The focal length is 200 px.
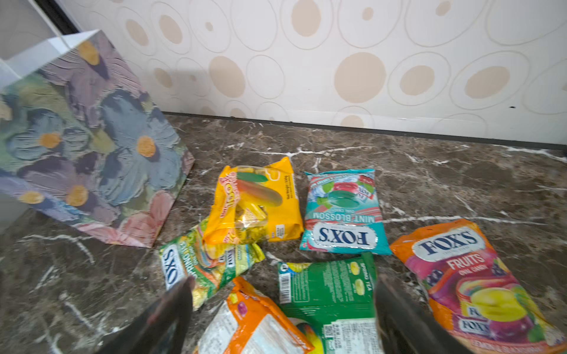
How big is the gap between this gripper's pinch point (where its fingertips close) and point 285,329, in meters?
0.184

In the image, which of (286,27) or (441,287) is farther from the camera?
(286,27)

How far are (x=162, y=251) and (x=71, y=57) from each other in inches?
11.29

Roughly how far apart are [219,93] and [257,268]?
46.7 cm

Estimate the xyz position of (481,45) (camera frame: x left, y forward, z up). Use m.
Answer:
(-0.329, 0.329, 0.203)

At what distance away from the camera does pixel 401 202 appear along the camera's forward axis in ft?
1.156

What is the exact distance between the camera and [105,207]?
0.988ft

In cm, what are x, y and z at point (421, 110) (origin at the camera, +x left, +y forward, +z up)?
(-30.4, 43.5, 13.4)

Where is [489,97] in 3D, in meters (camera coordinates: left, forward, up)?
(-0.394, 0.378, 0.140)

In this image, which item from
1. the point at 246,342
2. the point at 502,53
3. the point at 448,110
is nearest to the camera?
the point at 246,342

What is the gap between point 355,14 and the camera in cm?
35.2

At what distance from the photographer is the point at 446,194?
13.73 inches

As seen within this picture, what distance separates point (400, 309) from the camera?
73 millimetres

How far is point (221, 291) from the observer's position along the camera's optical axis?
12.30 inches

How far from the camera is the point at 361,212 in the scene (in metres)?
0.318

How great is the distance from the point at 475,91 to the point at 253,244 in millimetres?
493

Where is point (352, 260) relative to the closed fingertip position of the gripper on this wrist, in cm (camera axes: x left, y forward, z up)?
(-10.2, 19.6, -6.7)

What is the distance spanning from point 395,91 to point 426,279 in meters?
0.346

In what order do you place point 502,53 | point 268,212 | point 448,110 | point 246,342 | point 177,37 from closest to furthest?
point 246,342
point 268,212
point 502,53
point 448,110
point 177,37

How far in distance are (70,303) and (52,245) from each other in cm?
15.9

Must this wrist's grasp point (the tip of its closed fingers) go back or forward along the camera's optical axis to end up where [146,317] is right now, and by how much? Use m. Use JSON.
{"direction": "back", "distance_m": 0.026}

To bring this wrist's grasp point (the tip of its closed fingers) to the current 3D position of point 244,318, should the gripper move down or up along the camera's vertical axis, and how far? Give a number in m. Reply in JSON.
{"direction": "down", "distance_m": 0.117}

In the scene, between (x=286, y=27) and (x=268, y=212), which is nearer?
(x=268, y=212)

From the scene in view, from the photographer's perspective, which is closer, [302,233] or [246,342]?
[246,342]

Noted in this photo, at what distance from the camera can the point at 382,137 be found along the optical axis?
45.1 cm

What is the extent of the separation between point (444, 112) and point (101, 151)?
0.635 m

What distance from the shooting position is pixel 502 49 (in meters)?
0.325
